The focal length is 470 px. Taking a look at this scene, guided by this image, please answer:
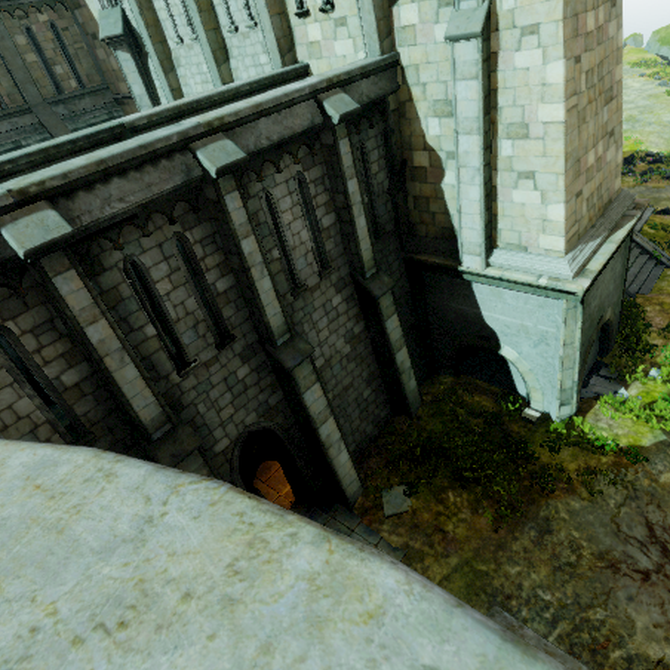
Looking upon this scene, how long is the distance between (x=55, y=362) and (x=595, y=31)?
1259 cm

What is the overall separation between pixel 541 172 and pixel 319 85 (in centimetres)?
531

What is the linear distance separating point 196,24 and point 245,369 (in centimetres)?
1157

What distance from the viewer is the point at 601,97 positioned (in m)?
10.8

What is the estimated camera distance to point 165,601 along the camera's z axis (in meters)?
1.45

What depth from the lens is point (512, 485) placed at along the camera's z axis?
12.3 m

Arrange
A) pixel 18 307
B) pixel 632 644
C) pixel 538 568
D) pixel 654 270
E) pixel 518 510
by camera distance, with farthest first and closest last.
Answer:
pixel 654 270 > pixel 518 510 > pixel 538 568 > pixel 632 644 > pixel 18 307

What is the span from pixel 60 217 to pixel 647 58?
57841 mm

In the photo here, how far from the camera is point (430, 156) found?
12.3 meters

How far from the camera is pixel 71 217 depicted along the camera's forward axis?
7.58 m

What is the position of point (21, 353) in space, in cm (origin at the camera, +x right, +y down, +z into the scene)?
(-485, 28, 781)

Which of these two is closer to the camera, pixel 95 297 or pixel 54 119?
pixel 95 297

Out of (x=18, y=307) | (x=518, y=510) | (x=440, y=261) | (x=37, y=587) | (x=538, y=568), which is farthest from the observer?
(x=440, y=261)

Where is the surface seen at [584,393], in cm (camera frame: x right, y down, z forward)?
(809, 188, 1477)

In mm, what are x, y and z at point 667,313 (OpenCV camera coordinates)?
(12033, -784, 16225)

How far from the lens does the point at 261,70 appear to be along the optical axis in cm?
1499

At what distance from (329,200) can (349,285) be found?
2.36 metres

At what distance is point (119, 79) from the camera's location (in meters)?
20.9

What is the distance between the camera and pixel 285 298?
11376 millimetres

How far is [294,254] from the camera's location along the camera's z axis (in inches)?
441

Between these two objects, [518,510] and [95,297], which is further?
[518,510]

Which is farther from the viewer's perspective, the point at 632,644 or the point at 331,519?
the point at 331,519

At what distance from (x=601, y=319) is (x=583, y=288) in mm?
3583
